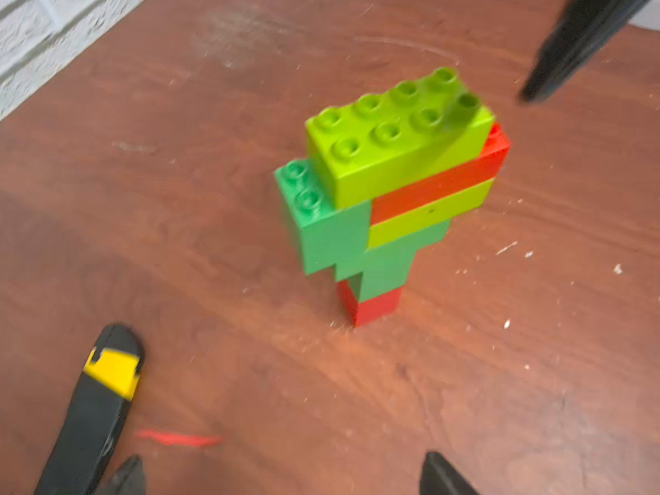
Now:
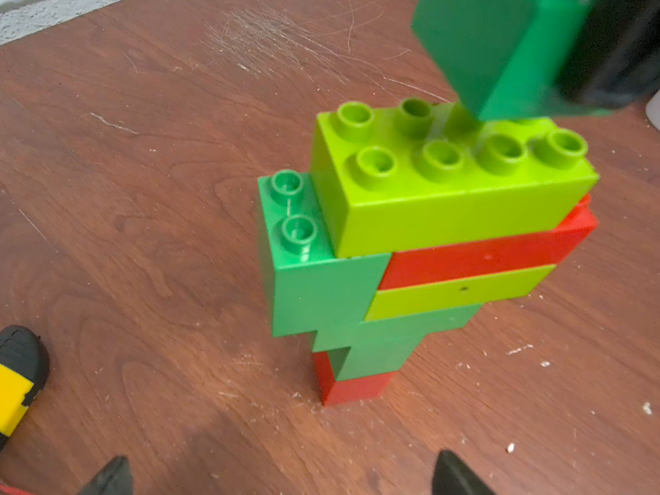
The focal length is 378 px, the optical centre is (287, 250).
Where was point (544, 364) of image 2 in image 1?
[528, 255]
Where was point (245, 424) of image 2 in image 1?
[298, 353]
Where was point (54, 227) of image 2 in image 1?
[114, 244]
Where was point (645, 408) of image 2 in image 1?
[616, 269]
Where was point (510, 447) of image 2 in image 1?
[506, 324]
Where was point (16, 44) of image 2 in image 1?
[33, 98]
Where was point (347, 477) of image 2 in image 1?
[382, 373]
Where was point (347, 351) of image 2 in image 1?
[361, 275]
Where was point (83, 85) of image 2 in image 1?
[99, 120]
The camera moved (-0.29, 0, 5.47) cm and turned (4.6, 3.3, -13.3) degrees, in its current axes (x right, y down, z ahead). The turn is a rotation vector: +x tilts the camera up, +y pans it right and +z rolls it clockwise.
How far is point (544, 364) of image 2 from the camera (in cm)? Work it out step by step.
In image 1: (528, 255)
Lens distortion: small, but non-square pixels can throw off triangulation
Depth: about 22.5 cm
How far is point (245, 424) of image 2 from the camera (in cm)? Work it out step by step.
In image 1: (298, 353)
Lens distortion: small, but non-square pixels can throw off triangulation
Depth: about 20.0 cm
